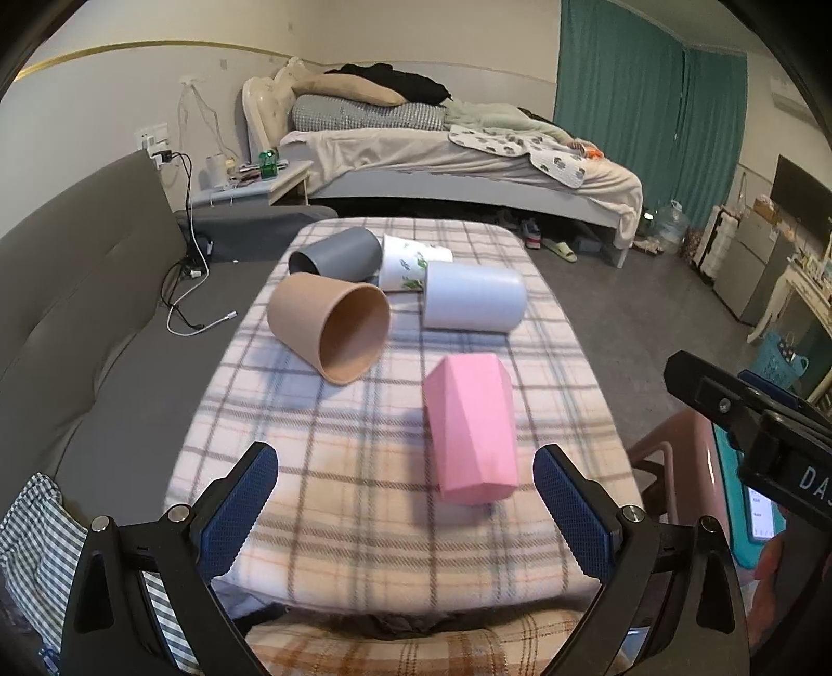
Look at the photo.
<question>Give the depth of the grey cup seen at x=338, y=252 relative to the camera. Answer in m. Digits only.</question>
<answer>0.346</answer>
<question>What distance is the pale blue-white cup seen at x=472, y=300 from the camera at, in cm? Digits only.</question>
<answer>30.0</answer>
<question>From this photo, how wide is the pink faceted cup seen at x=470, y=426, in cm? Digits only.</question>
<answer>5.8</answer>
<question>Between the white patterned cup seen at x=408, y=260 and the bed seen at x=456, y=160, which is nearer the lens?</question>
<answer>white patterned cup</answer>
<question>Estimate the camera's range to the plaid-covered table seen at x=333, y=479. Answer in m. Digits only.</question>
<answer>0.220</answer>
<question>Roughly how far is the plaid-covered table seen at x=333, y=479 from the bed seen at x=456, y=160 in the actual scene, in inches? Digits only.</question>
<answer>59.8</answer>
